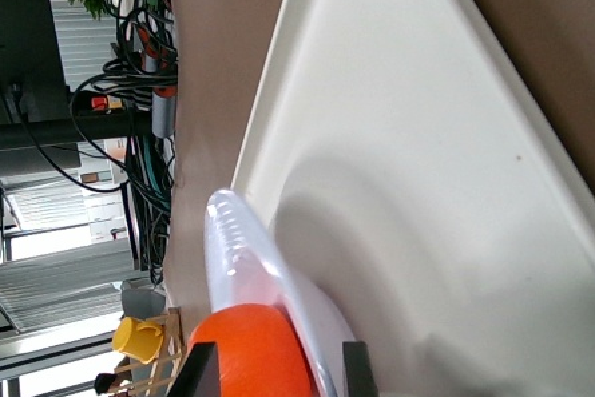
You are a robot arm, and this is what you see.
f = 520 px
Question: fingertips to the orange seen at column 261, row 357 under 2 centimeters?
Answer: No

